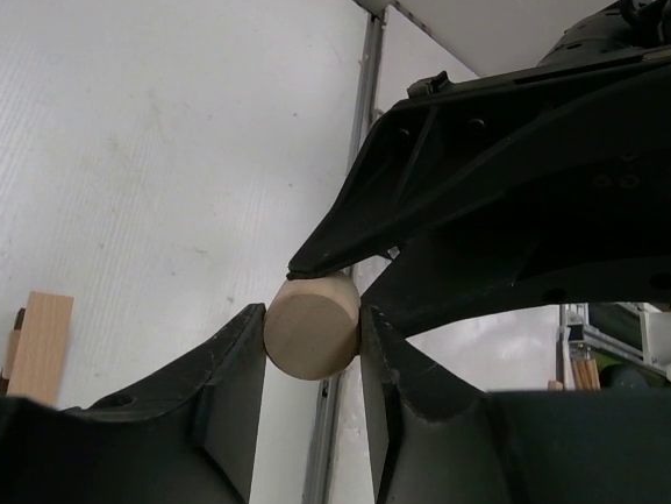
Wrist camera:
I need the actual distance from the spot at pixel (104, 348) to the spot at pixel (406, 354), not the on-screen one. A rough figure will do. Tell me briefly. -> Approximately 33 centimetres.
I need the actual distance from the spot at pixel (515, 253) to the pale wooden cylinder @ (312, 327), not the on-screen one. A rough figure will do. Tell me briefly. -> Approximately 8 centimetres.
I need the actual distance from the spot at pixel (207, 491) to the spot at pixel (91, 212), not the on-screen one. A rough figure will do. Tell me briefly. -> Approximately 36 centimetres.
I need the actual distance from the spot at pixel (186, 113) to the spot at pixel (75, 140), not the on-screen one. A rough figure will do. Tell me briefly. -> Approximately 11 centimetres.
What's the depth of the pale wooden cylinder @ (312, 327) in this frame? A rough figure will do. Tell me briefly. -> I'd estimate 14 centimetres.
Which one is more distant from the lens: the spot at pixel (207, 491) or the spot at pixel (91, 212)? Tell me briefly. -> The spot at pixel (91, 212) is the farther one.
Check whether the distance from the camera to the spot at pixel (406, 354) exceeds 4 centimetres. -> Yes.
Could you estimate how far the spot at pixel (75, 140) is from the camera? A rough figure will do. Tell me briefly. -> Depth: 38 centimetres.
